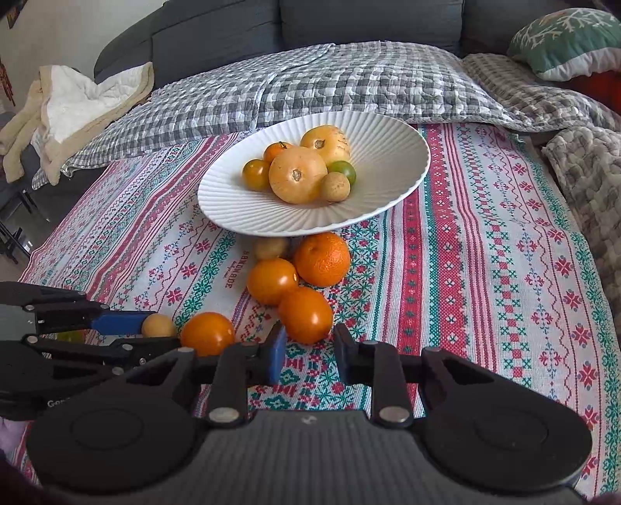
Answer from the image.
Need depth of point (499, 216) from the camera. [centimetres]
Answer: 20 cm.
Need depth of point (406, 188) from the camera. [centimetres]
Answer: 19 cm.
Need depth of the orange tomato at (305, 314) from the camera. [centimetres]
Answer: 16 cm.
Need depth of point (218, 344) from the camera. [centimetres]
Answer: 17 cm.
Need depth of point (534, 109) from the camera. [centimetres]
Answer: 25 cm.
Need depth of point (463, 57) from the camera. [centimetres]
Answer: 57 cm.
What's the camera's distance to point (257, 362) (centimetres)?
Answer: 9 cm.
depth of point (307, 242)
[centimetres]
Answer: 19 cm.
